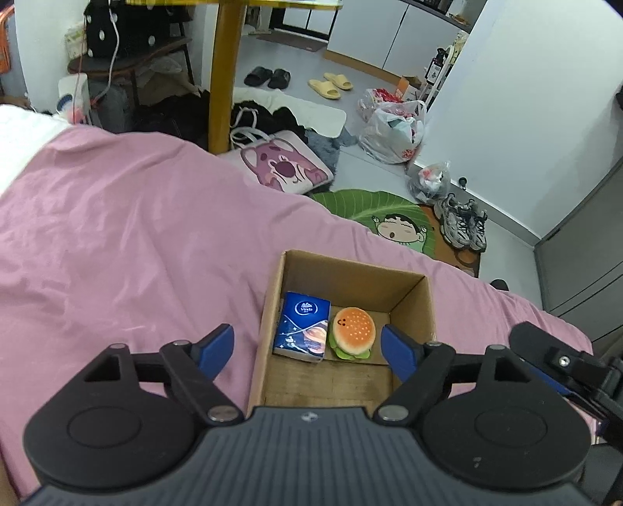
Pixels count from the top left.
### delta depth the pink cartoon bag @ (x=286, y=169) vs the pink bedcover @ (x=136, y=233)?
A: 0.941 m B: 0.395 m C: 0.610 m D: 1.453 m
C

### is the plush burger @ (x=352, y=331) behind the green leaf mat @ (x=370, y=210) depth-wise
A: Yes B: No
B

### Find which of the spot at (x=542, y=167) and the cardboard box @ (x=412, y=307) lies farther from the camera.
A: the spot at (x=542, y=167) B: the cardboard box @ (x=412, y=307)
A

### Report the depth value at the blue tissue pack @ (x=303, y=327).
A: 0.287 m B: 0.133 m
A

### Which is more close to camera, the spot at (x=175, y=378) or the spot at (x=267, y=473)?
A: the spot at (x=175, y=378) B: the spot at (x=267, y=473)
B

